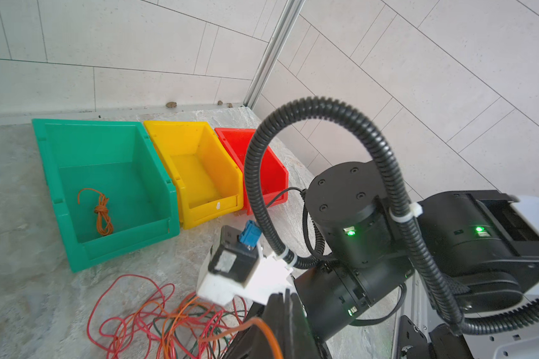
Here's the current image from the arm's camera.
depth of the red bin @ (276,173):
48.8 cm.
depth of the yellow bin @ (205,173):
44.7 cm.
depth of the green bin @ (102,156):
33.5 cm.
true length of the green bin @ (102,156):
17.9 cm.
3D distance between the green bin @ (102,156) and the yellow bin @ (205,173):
16.6 cm.
